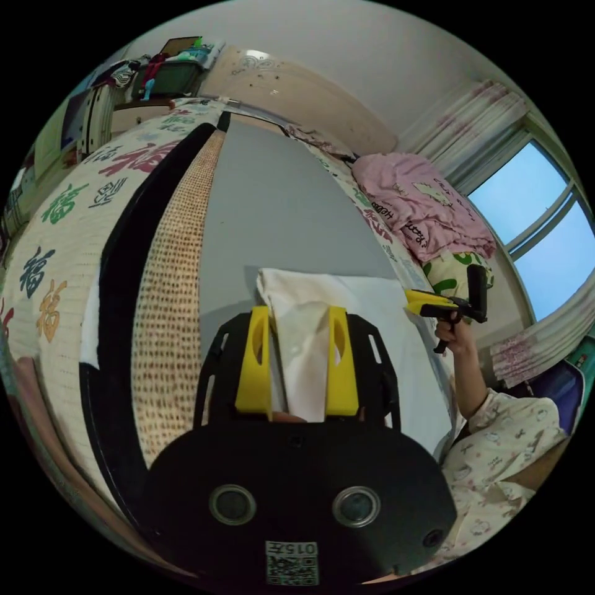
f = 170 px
The spot at pixel (203, 182) lies at roughly 23.0 centimeters from the camera.
The spot at pixel (422, 400) lies at roughly 25.8 centimeters from the camera.
The spot at pixel (359, 199) lies at roughly 65.3 centimeters from the camera.
The spot at pixel (180, 170) lies at roughly 21.0 centimeters from the camera.
The spot at pixel (289, 163) lies at roughly 45.9 centimeters from the camera.
The spot at pixel (209, 302) lies at roughly 15.9 centimeters from the camera.
The distance between the lens and the spot at pixel (232, 195) is 24.7 centimeters.
